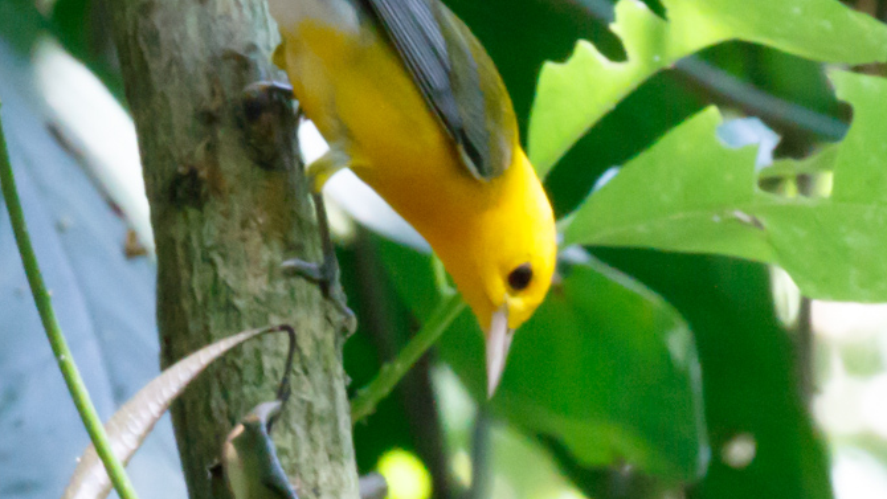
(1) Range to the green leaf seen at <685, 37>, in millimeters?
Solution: I'd estimate 322 mm.
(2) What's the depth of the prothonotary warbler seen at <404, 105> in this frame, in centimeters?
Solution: Somewhere near 36.1 cm.
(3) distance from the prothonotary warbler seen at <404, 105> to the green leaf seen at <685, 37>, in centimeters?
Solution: About 6.7 cm apart.
